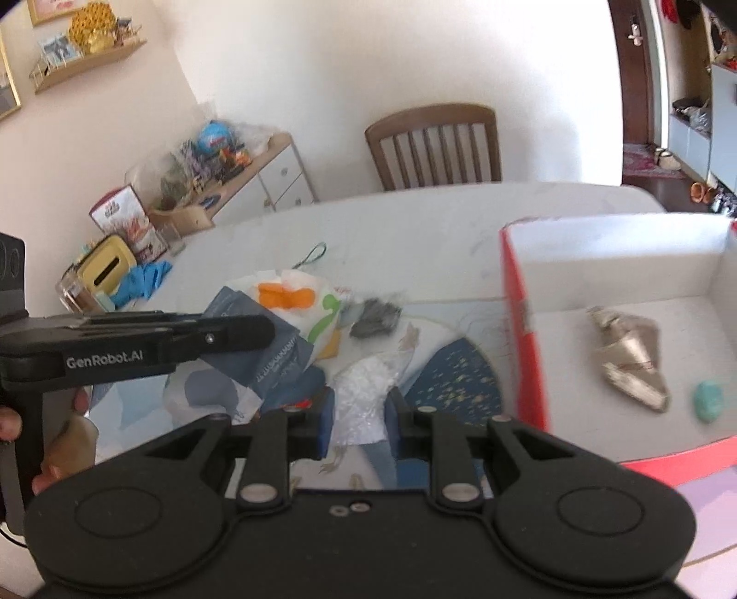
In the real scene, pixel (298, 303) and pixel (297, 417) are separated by 9.4 centimetres, point to point.
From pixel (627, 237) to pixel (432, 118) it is 95.7 centimetres.
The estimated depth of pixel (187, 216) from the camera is 82.2 centimetres.
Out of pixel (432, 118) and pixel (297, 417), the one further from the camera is pixel (432, 118).
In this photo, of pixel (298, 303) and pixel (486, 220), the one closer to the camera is pixel (298, 303).
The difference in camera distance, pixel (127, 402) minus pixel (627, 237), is 18.8 centimetres.
